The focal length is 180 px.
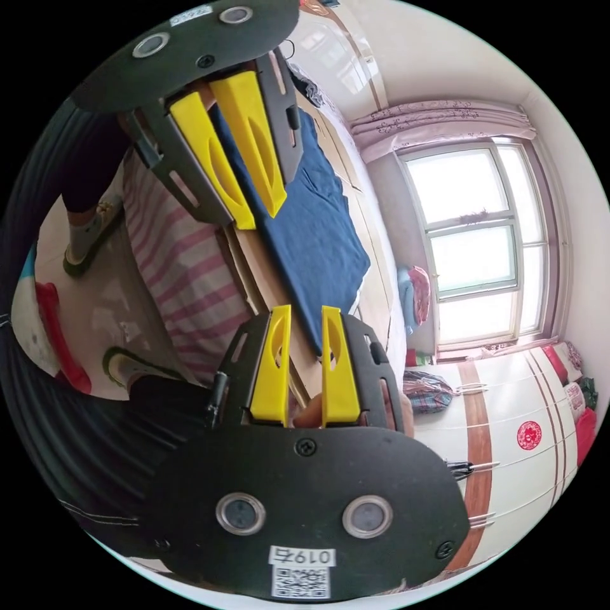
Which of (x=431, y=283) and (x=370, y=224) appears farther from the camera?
(x=431, y=283)

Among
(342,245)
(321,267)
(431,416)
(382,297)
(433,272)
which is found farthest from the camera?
(433,272)

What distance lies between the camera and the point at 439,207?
7.394 feet

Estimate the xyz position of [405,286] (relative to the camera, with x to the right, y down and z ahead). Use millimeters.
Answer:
(1395, -289, 2193)

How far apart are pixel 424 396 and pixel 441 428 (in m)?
0.548

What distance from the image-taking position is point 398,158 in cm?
198.4

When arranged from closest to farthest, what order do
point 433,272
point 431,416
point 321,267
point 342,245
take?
1. point 321,267
2. point 342,245
3. point 431,416
4. point 433,272

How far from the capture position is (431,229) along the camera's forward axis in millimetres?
2441

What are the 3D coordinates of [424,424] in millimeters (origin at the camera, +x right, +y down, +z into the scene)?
(1656, 1580, 1807)

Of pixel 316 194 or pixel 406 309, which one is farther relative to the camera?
pixel 406 309

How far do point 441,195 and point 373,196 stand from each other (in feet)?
4.857

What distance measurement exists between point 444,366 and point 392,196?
3.095 m

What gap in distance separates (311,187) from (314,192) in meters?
0.013

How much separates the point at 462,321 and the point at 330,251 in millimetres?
4032

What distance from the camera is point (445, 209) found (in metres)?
2.211

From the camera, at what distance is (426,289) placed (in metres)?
2.134

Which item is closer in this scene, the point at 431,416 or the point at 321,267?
the point at 321,267

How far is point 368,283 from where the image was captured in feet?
2.476

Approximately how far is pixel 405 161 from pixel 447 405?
12.664ft

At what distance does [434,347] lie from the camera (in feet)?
9.745

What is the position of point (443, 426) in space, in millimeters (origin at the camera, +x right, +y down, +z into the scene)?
(1871, 1561, 1618)

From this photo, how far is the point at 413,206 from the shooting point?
2.246m

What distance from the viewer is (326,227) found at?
0.404 meters
